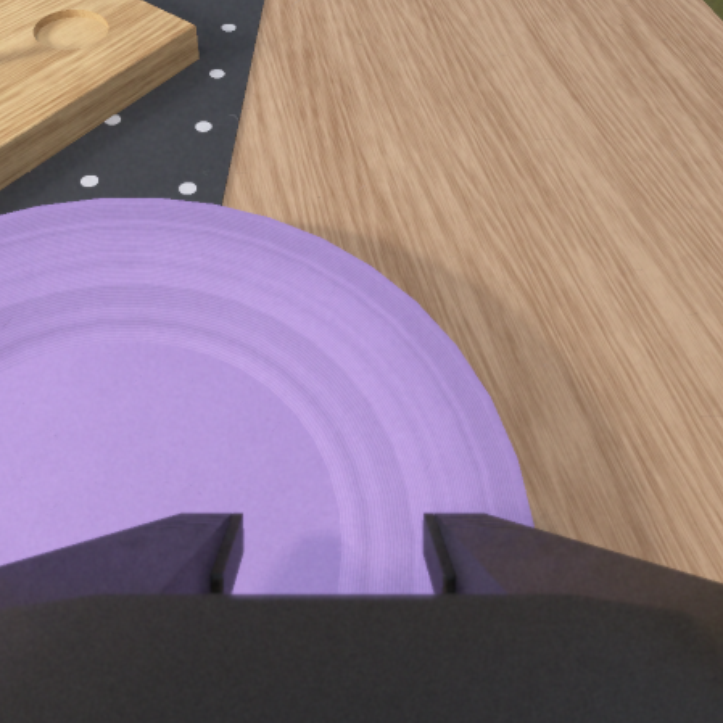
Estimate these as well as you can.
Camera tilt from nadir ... 34°
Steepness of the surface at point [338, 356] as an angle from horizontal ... 23°
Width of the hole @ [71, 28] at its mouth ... 1.4 inches
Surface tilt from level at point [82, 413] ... 0°
